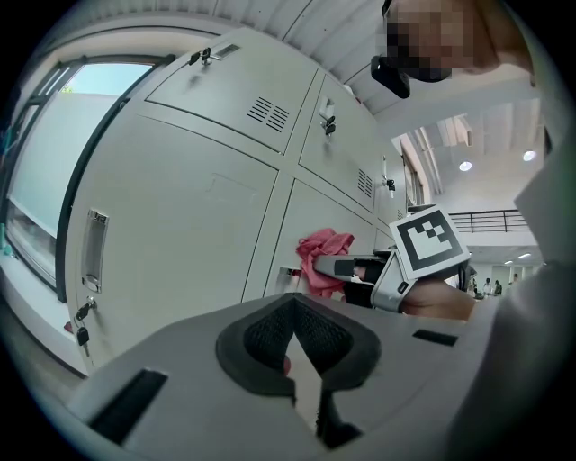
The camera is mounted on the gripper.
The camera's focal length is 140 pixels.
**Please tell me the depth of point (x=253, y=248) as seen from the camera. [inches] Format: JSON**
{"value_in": 7.4}

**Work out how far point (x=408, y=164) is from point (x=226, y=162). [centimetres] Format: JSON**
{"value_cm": 529.5}

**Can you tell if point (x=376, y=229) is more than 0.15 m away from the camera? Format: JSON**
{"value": true}

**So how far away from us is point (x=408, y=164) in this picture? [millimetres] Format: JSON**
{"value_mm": 3232}

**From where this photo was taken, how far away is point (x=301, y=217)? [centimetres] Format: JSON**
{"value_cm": 22.7}

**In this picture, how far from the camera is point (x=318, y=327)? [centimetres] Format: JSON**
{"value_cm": 7.6}

